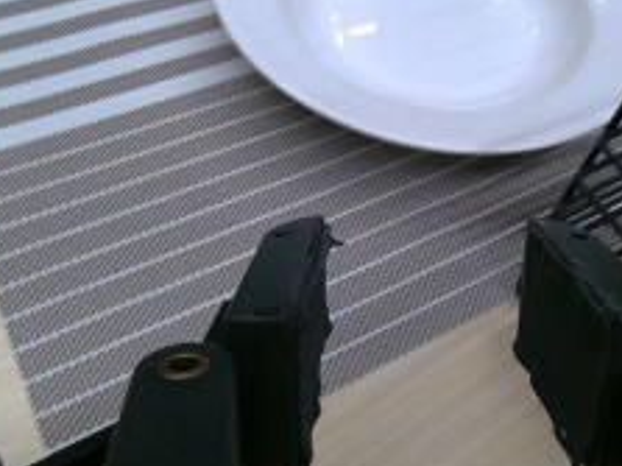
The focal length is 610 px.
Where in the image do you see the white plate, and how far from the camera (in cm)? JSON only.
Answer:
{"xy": [439, 4], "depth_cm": 31.0}

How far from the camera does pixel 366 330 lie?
0.736 ft

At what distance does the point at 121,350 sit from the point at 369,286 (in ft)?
0.302

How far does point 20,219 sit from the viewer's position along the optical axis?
246mm

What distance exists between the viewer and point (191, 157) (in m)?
0.264

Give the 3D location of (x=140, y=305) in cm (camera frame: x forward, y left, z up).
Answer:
(22.8, 6.1, -2.7)

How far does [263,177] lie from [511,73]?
131 millimetres

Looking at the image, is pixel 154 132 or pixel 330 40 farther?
pixel 330 40

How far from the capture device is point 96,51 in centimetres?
29.4

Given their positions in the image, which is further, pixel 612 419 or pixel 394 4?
pixel 394 4

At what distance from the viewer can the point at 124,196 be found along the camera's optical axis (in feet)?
0.828

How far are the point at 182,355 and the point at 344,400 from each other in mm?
148

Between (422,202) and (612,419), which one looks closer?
(612,419)

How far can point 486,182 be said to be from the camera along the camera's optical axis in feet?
0.856

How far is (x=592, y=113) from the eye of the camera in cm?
23.8

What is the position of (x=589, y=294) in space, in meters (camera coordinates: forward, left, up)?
(0.076, -0.037, -0.008)

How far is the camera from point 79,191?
253mm

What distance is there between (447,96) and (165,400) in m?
0.237
